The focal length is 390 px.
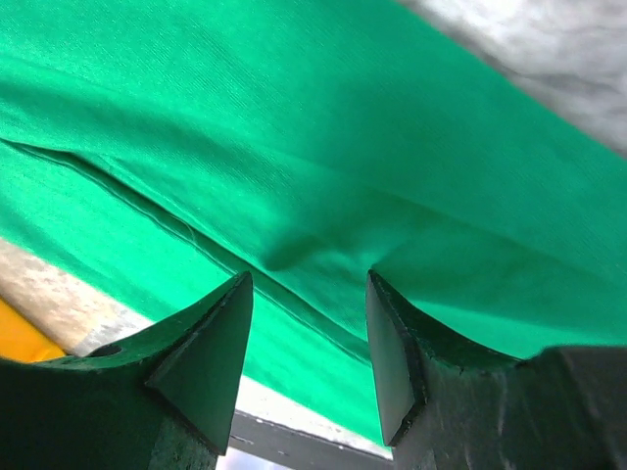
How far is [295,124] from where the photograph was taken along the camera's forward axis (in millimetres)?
115

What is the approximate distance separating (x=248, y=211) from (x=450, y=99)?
0.082 meters

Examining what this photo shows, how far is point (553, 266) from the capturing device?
0.387 ft

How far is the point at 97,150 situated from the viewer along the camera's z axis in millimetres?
144

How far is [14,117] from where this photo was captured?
0.141m

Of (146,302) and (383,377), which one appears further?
(146,302)

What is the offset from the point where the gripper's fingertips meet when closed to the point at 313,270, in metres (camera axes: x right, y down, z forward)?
(0.002, -0.003, 0.011)

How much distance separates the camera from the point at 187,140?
5.16 inches

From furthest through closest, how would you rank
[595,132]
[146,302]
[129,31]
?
[146,302] > [129,31] > [595,132]

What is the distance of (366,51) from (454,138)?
0.032 m

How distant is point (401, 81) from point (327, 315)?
11.2 cm

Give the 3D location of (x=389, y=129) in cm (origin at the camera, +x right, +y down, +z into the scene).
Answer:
(1.9, -2.9, 10.7)

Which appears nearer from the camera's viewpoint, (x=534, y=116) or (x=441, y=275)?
(x=534, y=116)

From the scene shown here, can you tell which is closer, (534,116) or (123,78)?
(534,116)

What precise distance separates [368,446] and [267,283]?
0.193m

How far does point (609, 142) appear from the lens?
0.295ft

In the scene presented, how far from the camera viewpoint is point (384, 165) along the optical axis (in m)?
0.115

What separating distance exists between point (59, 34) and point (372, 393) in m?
0.211

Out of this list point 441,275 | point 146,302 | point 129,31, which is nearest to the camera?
point 129,31

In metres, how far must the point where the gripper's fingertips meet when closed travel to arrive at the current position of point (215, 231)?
0.045

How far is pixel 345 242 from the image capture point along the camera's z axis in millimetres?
142

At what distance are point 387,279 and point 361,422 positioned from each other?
143 mm

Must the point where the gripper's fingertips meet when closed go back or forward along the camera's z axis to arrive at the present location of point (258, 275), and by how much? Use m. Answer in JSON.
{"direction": "forward", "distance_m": 0.025}

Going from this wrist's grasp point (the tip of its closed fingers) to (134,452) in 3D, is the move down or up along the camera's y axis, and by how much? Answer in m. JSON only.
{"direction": "down", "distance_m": 0.018}

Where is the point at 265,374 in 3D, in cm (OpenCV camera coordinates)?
(-3.6, 9.0, 24.5)

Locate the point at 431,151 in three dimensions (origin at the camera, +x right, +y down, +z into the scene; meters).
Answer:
(0.031, -0.023, 0.107)

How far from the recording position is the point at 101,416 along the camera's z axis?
54 mm
